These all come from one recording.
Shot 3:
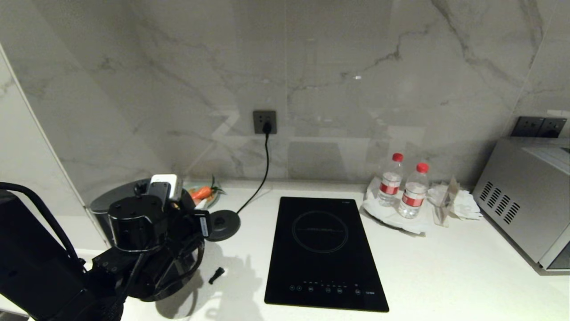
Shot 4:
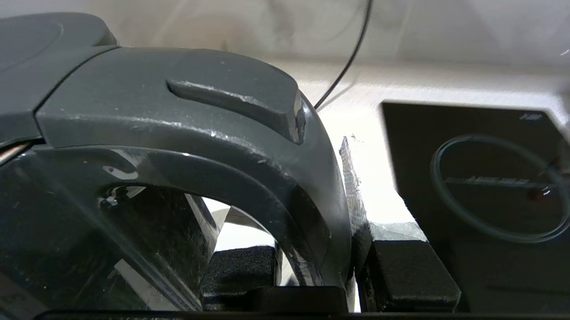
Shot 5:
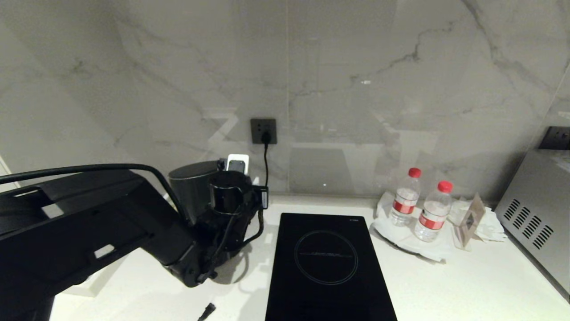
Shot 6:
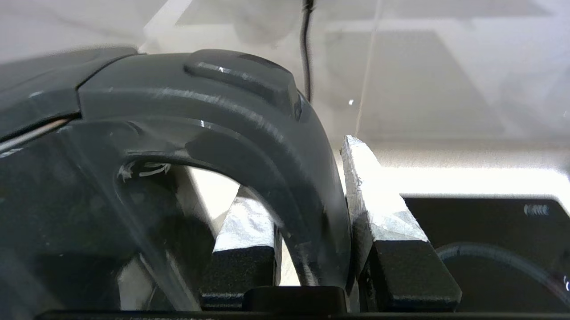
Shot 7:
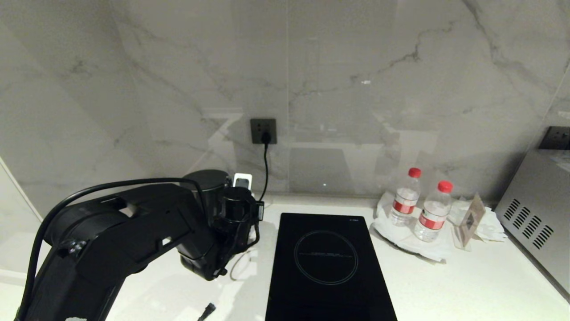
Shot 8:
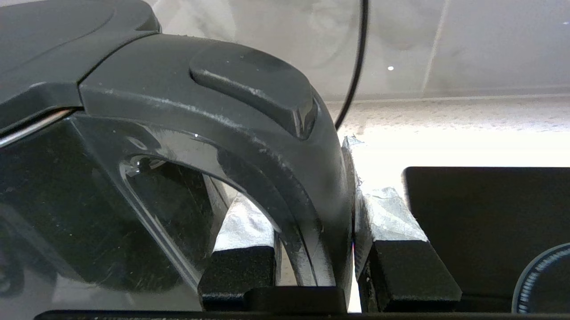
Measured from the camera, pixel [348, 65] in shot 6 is 35.8 centimetres away.
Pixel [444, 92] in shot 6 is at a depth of 37.6 centimetres.
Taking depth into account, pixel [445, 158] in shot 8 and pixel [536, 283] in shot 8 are 14.6 centimetres apart.
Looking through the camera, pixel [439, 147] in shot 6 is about 44.5 centimetres away.
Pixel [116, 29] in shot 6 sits 34.0 centimetres from the camera.
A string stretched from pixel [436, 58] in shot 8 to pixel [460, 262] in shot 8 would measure 20.6 centimetres.
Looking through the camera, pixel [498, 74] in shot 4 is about 56.1 centimetres away.
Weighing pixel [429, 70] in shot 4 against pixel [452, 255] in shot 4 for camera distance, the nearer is pixel [452, 255] in shot 4.
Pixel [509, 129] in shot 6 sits 41.2 centimetres from the camera.
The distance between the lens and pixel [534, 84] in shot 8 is 31.2 centimetres.
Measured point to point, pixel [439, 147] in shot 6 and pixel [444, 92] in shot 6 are 10.1 centimetres apart.
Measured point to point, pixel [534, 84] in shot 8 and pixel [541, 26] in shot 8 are 6.9 centimetres apart.
